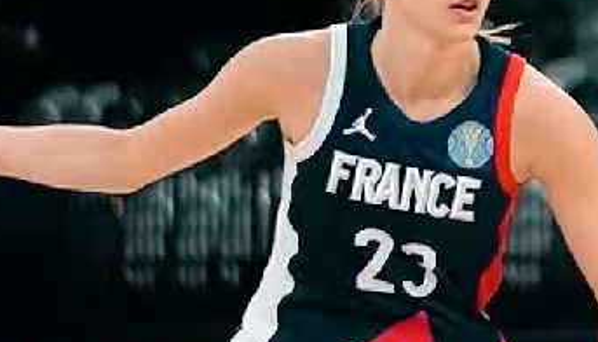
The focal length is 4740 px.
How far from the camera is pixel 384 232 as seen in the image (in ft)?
26.5

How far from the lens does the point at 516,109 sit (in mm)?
8064

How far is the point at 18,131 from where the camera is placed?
8.66 meters

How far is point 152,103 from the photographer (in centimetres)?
2096

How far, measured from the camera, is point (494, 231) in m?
8.14

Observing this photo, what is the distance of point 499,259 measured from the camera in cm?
827

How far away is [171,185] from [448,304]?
1125 centimetres

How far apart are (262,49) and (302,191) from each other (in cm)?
30

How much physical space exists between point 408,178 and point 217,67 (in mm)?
14665

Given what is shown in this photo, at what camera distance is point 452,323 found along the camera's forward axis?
818 centimetres

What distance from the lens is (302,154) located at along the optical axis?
323 inches

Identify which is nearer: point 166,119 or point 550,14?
point 166,119

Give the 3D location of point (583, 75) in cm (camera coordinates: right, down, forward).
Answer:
(120, -40, 2010)

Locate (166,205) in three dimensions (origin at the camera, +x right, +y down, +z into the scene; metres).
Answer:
(-0.54, 0.14, 19.39)

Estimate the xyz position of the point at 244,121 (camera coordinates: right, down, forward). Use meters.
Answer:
(-0.10, -0.09, 8.41)

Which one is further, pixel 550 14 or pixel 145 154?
pixel 550 14

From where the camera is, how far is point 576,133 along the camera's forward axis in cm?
800

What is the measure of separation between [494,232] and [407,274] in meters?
0.18

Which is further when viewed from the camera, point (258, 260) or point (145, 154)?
point (258, 260)

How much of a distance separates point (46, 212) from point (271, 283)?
11.7 m

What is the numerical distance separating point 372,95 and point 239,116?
0.36 metres
